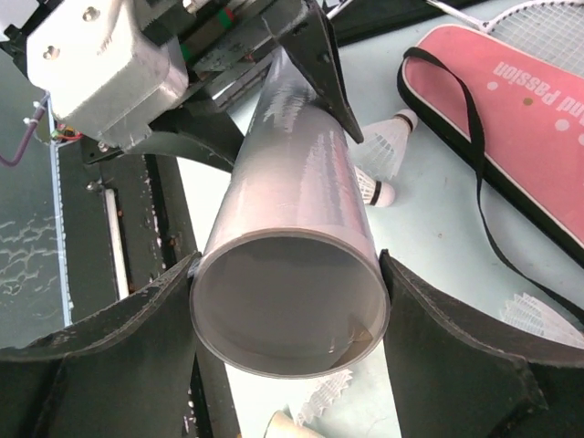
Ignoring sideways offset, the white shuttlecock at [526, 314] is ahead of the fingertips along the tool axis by 3 in.
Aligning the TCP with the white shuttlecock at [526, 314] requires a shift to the right.
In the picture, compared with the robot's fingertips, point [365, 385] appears lower.
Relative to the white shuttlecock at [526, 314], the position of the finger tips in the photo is higher.
